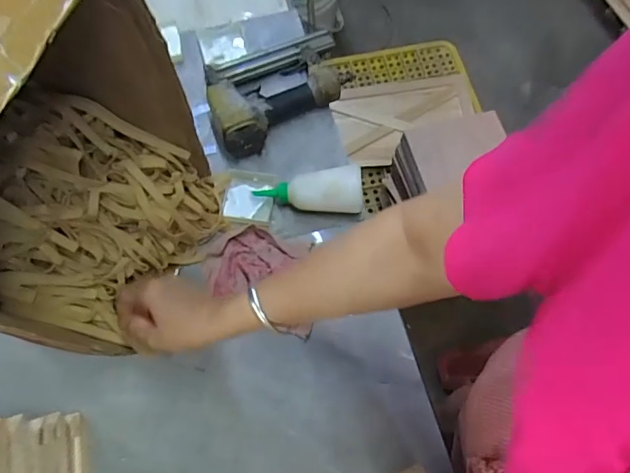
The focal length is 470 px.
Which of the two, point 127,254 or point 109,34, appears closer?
point 109,34

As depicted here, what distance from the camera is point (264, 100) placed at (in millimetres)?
684

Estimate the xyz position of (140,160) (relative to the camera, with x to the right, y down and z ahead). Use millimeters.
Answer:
(-209, -91, 562)

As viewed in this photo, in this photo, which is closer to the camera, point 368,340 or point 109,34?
point 109,34

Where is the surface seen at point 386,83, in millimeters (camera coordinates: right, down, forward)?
(183, -390, 1192)

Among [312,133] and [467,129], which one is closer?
[312,133]

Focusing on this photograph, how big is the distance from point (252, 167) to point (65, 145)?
245mm

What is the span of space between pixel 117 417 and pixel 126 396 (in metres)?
0.03

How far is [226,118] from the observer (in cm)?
65.3

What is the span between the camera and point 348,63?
4.006 ft

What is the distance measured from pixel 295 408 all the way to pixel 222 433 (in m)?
0.09

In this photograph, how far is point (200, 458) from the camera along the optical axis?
22.36 inches

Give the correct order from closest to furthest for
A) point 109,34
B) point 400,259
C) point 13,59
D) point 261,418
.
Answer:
1. point 13,59
2. point 400,259
3. point 109,34
4. point 261,418

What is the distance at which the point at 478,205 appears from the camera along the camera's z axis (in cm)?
26.5

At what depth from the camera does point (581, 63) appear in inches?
59.10

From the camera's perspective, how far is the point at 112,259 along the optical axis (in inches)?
22.82

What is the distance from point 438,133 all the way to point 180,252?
488 mm

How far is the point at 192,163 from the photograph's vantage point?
2.056 feet

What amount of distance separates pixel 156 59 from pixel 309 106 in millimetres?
287

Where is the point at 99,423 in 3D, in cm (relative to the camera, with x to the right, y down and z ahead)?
(-25.9, 22.5, 56.9)

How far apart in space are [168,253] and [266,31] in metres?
0.41

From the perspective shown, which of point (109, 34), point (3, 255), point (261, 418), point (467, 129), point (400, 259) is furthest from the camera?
point (467, 129)

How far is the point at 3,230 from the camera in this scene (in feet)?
1.67
